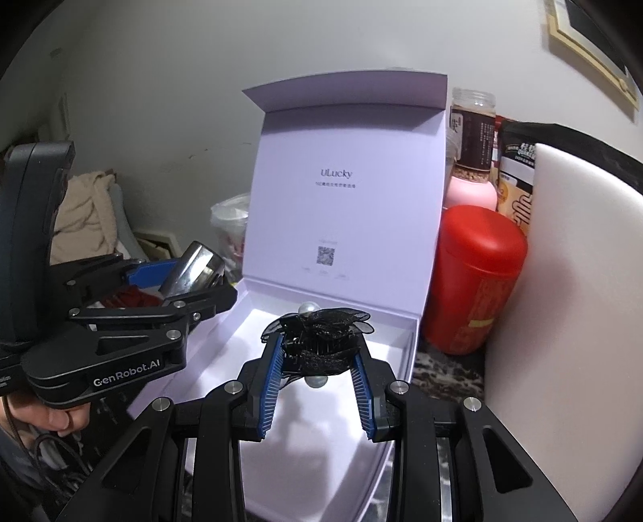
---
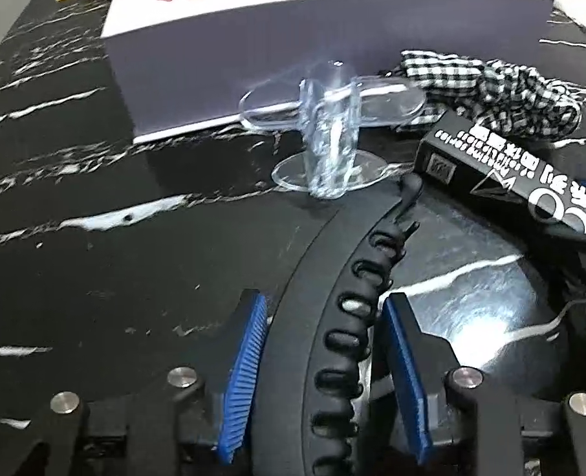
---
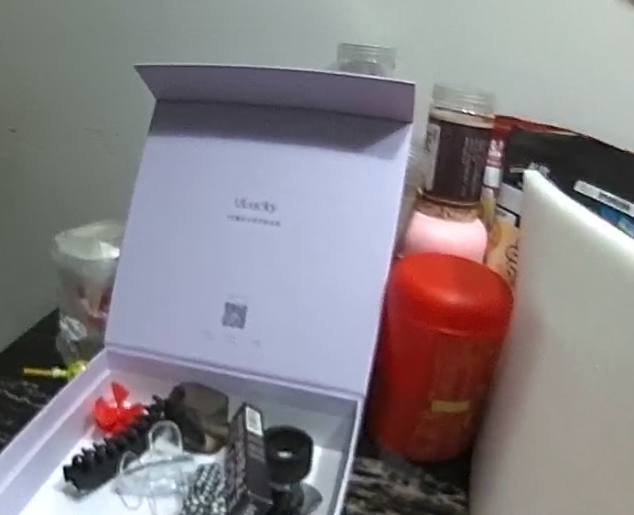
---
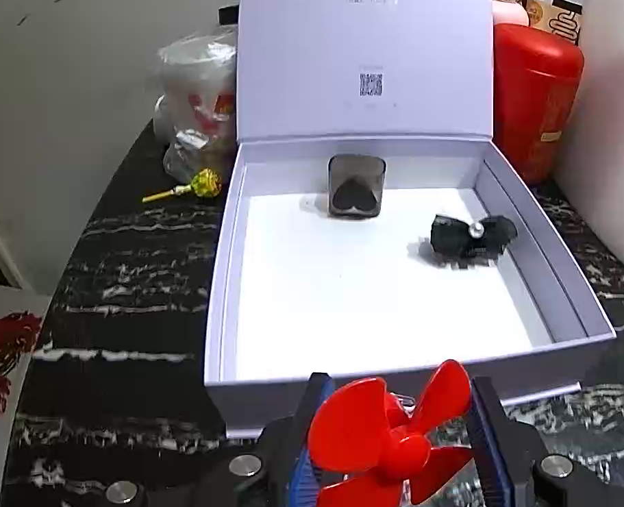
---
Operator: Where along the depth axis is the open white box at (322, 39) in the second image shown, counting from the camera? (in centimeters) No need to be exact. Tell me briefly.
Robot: Approximately 15 centimeters.
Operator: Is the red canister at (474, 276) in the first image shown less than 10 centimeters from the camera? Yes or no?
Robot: No.
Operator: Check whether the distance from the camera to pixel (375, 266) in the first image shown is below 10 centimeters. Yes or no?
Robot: No.
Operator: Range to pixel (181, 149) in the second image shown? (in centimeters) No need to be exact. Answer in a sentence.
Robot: I'd say 17 centimeters.
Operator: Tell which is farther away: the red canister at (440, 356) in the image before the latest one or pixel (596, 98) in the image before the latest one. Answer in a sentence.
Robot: My answer is pixel (596, 98) in the image before the latest one.
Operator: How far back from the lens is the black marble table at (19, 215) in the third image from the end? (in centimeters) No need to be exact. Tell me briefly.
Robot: Looks like 16 centimeters.
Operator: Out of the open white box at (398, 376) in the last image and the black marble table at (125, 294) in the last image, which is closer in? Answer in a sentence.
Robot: It's the open white box.
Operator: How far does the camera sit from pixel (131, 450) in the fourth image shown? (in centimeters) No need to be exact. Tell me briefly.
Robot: 22 centimeters.
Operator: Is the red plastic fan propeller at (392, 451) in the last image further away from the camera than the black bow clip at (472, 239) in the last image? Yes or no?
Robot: No.
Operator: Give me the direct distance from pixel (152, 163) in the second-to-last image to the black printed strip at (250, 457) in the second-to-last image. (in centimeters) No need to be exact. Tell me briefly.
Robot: Just about 27 centimeters.
